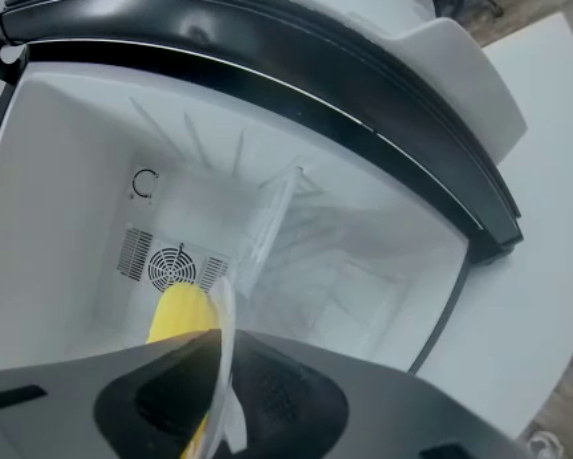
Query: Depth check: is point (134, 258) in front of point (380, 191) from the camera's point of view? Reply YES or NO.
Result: NO
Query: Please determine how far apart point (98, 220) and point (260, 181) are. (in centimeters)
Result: 24.6 cm
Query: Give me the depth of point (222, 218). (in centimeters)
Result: 29.7 cm
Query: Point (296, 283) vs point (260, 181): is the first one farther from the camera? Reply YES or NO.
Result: YES
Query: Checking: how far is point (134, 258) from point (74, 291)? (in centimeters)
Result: 11.1 cm
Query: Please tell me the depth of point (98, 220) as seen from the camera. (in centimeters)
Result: 21.0 cm
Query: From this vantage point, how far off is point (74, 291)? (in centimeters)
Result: 18.5 cm
